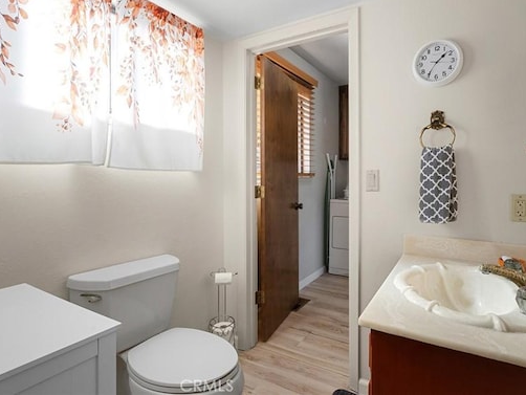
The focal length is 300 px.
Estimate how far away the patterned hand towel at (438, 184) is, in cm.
138.1
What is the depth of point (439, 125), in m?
1.474
